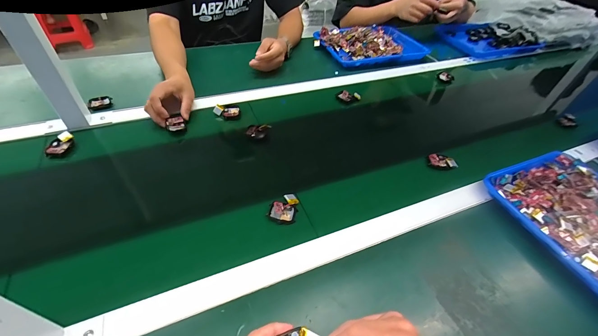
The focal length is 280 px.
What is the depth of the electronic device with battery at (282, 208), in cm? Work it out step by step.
Edge pixels: (268, 210), (296, 210)
Actual span ≈ 4.7 cm
Span in the image = 296 - 268 = 28 px
Depth = focal length · actual span / span in the image = 280 · 4.7 / 28 = 47.0 cm
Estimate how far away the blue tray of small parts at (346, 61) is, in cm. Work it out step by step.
Edge pixels: (313, 34), (429, 52)
Actual span ≈ 39.4 cm
Span in the image = √((429 - 313)² + (52 - 34)²) = 117 px
Depth = focal length · actual span / span in the image = 280 · 39.4 / 117 = 94.3 cm
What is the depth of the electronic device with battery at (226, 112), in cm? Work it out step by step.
Edge pixels: (213, 111), (240, 112)
Actual span ≈ 6.2 cm
Span in the image = √((240 - 213)² + (112 - 111)²) = 27 px
Depth = focal length · actual span / span in the image = 280 · 6.2 / 27 = 64.3 cm
